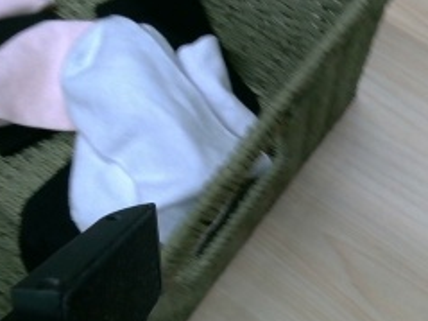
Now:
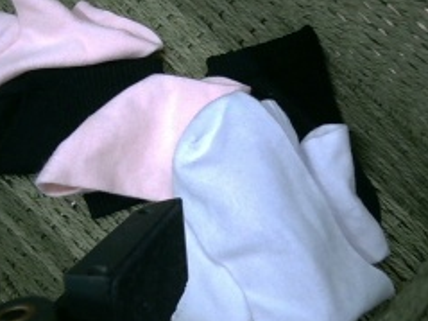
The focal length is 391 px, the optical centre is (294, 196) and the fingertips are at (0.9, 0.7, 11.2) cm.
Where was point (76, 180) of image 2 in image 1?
out of view
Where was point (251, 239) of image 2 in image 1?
[129, 122]
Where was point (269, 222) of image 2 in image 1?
[141, 104]
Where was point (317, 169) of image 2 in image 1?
[190, 70]
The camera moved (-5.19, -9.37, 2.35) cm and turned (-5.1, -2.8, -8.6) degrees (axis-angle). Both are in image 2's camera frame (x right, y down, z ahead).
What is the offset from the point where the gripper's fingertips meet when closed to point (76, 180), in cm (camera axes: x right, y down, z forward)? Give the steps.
In image 1: out of view, so can't triangulate
Depth by eye ≈ 21.4 cm
Right of the camera ≈ -12.1 cm
Down from the camera ≈ -0.9 cm
Offset = (right, down, depth) − fingertips = (-12.1, -0.9, 21.4) − (0.9, 0.7, 11.2) = (-13.0, -1.6, 10.2) cm
If I closed now, would that point be between the fingertips? no
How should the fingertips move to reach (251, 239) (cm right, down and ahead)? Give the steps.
In image 1: (129, 122)
Lens distortion: small
Without the rotation = (129, 122) rotated by (5.1, 2.8, 8.6) degrees = (163, 64)
Disparity in y = 64 − 239 = -175 px
Pixels from centre = 64 − 196 = -132 px
Depth = (focal length × move down − pixels from centre × move ahead) ÷ disparity = (391 × (-9.37) − (-132) × 2.35) ÷ (-175) = (-3663.67 − (-310.2)) ÷ (-175) = -3353.47 ÷ (-175) = 19.2 cm
Right of the camera = (x − centre x) × depth ÷ focal length = (251 − 294) × 19.2 ÷ 391 = -2.1 cm
Down from the camera = (y − centre y) × depth ÷ focal length = (239 − 196) × 19.2 ÷ 391 = 2.1 cm
Offset = (right, down, depth) − fingertips = (-2.1, 2.1, 19.2) − (0.9, 0.7, 11.2) = (-3.0, 1.4, 8.0) cm
If I closed now, would that point be between the fingertips? no
